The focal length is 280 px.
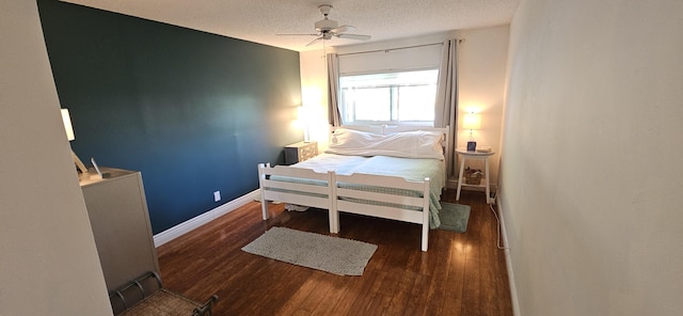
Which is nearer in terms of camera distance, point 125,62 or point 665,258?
point 665,258

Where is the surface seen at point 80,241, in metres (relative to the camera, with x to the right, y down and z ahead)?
(-0.73, 0.24, 0.79)

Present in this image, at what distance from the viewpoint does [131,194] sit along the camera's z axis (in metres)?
1.80

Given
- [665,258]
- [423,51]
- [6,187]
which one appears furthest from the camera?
[423,51]

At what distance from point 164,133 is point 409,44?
3.32 m

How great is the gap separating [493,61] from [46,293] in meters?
4.34

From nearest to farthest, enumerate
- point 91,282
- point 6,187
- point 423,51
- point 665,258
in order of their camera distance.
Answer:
point 665,258 → point 6,187 → point 91,282 → point 423,51

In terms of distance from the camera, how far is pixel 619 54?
68 centimetres

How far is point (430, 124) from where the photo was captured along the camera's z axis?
420cm

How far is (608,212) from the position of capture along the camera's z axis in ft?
2.25

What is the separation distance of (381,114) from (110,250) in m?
3.74

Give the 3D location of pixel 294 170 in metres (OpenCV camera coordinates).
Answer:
(-0.51, 0.13, 3.04)

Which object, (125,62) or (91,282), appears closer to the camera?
(91,282)

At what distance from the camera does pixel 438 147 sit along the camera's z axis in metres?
3.74

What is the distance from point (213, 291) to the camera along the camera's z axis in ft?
6.97

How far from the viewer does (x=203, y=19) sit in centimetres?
277

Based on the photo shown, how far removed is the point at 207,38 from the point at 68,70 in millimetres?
1409

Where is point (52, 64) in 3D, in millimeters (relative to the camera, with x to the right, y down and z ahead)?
(-2122, -686, 2066)

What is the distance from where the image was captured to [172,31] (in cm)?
290

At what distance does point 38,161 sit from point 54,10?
2.23m

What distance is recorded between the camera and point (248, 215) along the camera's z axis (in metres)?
3.50

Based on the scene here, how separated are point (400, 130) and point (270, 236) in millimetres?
2468

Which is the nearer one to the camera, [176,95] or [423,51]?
[176,95]
